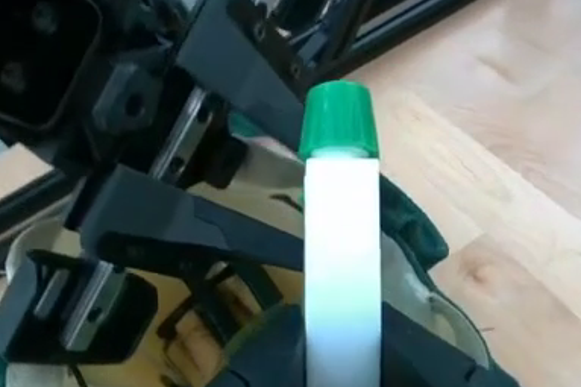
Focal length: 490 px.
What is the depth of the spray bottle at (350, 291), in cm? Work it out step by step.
Real size ≈ 1.4 cm
Edge pixels: (303, 291), (381, 291)
Apparent size = 381 - 303 = 78 px
Distance from the camera = focal length × real size / apparent size = 490 × 1.4 / 78 = 8.8 cm
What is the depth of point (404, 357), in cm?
7.8
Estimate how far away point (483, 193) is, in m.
0.322
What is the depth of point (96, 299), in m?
0.158
